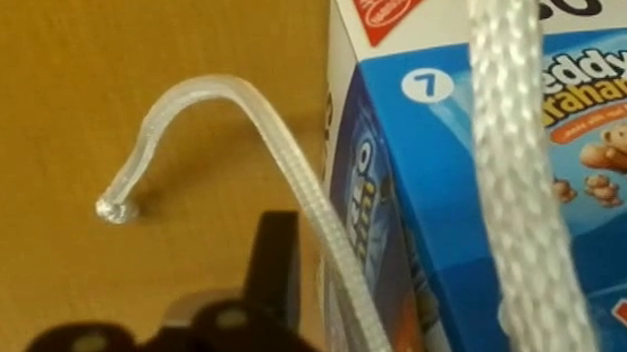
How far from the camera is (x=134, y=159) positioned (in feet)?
1.003

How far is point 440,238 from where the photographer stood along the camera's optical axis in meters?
0.187

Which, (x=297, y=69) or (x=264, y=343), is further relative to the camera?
(x=297, y=69)

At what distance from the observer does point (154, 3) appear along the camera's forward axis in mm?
270

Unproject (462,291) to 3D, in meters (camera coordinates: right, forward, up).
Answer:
(0.032, 0.177, -0.024)

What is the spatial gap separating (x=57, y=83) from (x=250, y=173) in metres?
0.082

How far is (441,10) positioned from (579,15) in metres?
0.046

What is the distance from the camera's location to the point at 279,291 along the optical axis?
13.0cm

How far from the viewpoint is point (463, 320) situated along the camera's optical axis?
171mm

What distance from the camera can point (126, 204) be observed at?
12.83 inches

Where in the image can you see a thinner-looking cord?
(296, 174)

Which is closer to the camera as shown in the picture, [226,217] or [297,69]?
[297,69]

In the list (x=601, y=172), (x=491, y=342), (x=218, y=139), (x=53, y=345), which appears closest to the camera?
(x=53, y=345)

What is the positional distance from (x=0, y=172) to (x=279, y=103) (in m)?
0.105

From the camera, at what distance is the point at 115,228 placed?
1.112 ft

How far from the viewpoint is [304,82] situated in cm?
30.0

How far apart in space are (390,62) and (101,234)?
0.160 m

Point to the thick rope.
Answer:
(517, 60)

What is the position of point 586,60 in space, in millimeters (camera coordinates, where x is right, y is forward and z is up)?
(82, 244, 35)
